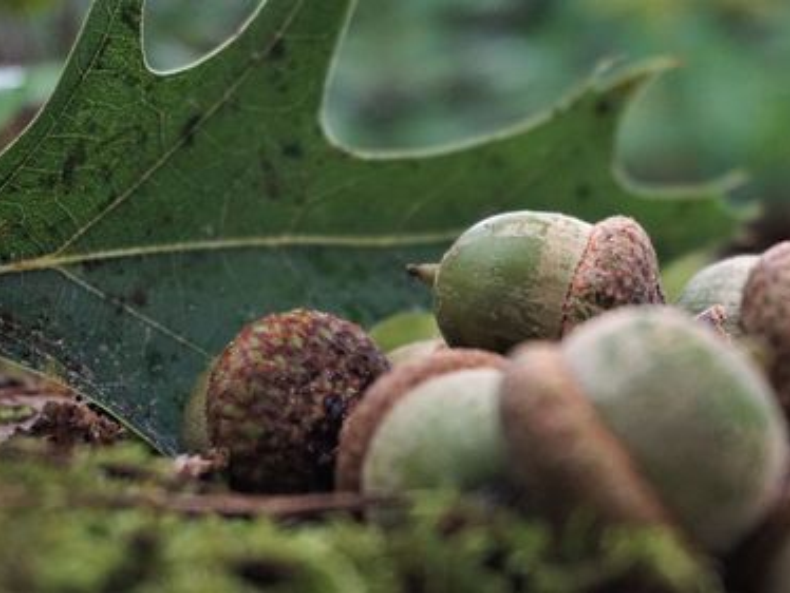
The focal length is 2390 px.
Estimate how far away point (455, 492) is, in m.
0.17
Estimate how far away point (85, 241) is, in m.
0.23
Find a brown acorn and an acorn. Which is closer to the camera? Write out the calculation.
Brown acorn: at (537, 277), depth ~ 20.7 cm
Acorn: at (645, 427), depth ~ 16.7 cm
Comparison: 16.7 < 20.7
Closer to the camera: acorn
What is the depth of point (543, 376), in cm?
16.9
